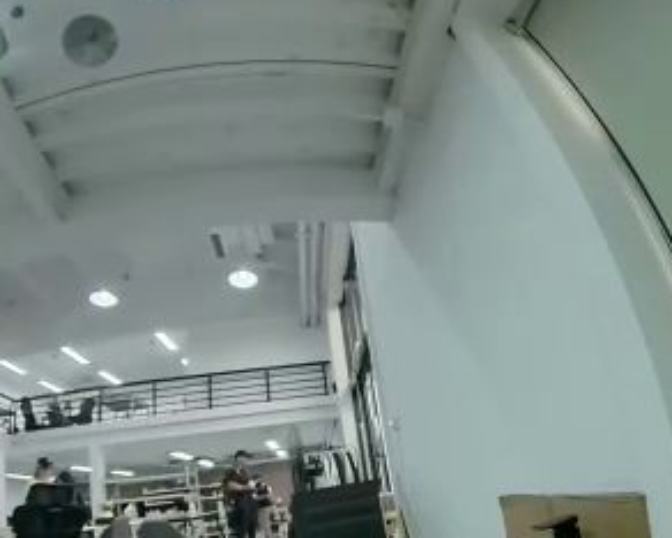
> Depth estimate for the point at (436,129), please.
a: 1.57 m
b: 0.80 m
a
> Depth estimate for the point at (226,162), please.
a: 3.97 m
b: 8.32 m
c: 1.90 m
c
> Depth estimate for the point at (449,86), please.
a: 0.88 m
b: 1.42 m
b
